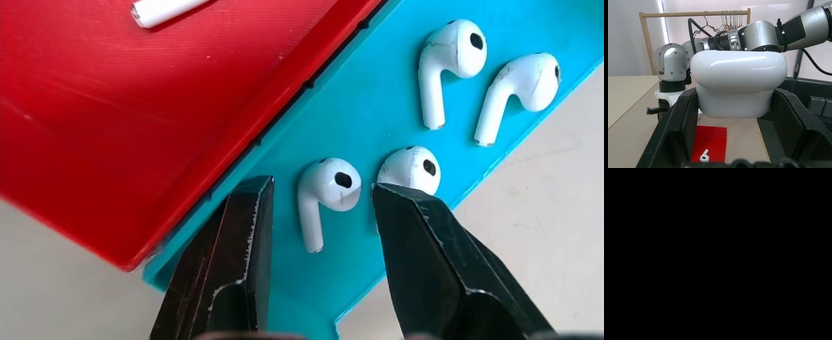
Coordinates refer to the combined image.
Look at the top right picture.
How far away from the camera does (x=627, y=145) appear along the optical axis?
0.977 ft

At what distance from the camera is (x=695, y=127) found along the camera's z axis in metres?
0.09

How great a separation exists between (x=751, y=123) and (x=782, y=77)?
0.29 meters

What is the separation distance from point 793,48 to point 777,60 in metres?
0.23

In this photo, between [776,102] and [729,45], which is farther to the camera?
[729,45]

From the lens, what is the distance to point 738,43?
265mm

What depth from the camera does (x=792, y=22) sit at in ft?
0.82

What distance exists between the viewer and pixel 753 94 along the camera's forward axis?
86mm

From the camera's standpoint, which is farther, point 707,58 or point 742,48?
point 742,48

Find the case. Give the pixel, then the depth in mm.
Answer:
(739, 84), 75 mm

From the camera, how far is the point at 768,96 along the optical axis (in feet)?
0.28

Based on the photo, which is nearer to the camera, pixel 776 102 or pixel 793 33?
pixel 776 102

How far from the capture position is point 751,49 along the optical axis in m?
0.25

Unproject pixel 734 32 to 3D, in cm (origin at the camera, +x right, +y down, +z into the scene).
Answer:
(2.8, -10.1, 26.8)

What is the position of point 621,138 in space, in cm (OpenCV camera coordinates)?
(-22.9, 12.4, 31.8)

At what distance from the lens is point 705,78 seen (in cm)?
7.4

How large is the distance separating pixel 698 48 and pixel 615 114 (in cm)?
33.6

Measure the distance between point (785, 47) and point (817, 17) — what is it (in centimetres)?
6.5
